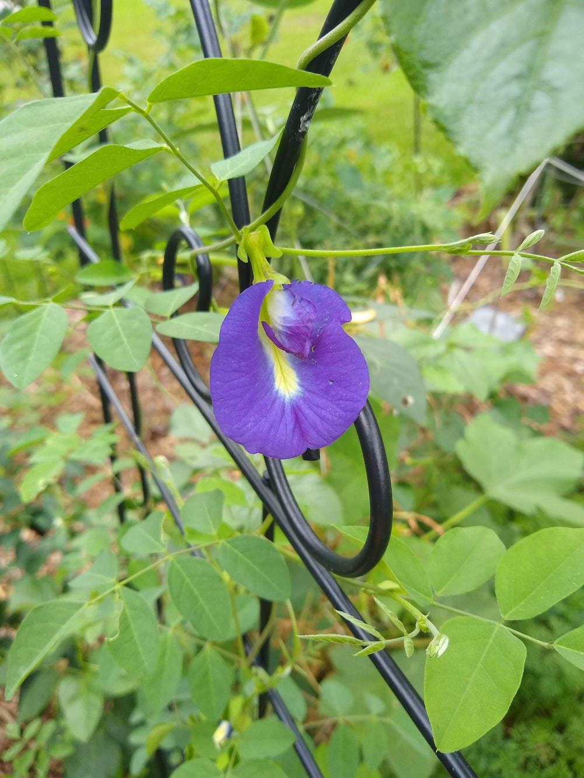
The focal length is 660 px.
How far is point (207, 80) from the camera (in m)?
0.145
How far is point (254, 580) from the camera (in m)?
0.246
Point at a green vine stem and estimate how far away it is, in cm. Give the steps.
Pixel: (186, 163)
Endpoints: (123, 94), (240, 239)
Size in pixels = sqrt((240 - 123)**2 + (239 - 94)**2) = 186 px
True size ~ 5.0 cm
Distance from the camera = focal length * true size / size in pixels = 660 * 5.0 / 186 = 17.7 cm
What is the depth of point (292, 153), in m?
0.174
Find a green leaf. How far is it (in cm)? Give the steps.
Pixel: (230, 77)
Endpoints: (149, 93), (326, 77)
Size in pixels = sqrt((326 - 149)**2 + (93 - 77)**2) = 178 px
True size ~ 3.8 cm
Distance from the camera = focal length * true size / size in pixels = 660 * 3.8 / 178 = 14.1 cm
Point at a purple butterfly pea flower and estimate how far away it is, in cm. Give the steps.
Pixel: (287, 369)
Endpoints: (282, 457), (293, 282)
Size in pixels = sqrt((293 - 282)**2 + (457 - 282)**2) = 175 px
True size ~ 4.7 cm
Distance from the camera = focal length * true size / size in pixels = 660 * 4.7 / 175 = 17.7 cm
